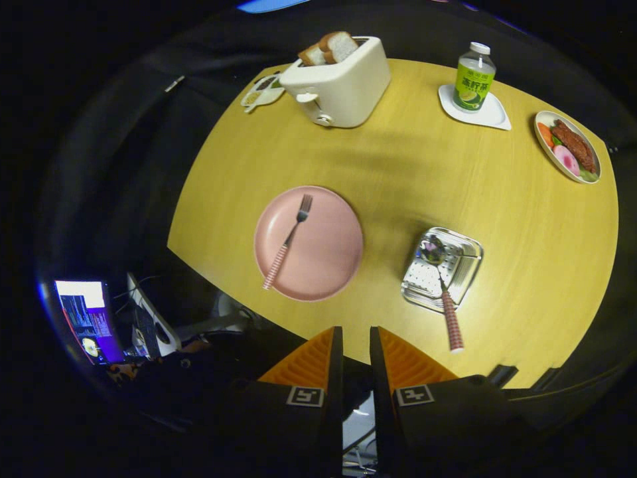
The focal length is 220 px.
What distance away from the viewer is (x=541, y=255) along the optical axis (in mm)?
207

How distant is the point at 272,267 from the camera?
1.304 feet

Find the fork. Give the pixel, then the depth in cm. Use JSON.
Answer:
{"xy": [288, 240], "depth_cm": 39.6}

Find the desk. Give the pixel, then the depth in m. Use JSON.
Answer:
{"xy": [391, 179], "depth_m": 0.336}

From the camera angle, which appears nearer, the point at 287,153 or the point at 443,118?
the point at 443,118

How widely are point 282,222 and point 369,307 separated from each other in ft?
0.769

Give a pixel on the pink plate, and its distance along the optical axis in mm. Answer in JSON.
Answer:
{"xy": [332, 259], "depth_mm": 364}

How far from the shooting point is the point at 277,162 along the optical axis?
436 mm

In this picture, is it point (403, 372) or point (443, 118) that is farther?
point (443, 118)

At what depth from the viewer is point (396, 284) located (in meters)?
0.324

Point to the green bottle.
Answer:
(474, 79)

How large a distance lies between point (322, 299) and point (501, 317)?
30.3 cm

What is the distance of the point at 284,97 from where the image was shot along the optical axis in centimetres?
45.3

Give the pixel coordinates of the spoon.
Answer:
(442, 285)

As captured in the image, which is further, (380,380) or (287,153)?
(287,153)

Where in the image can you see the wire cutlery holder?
(468, 255)

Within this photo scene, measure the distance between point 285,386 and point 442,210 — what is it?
0.332m

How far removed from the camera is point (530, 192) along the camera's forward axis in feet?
0.732

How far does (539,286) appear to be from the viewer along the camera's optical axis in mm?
204

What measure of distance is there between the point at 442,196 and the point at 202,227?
0.560 m

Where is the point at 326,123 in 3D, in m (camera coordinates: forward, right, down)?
(0.344, 0.005, -0.241)

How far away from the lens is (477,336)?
0.251 m

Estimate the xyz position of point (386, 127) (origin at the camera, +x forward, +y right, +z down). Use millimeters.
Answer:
(343, 116, -241)
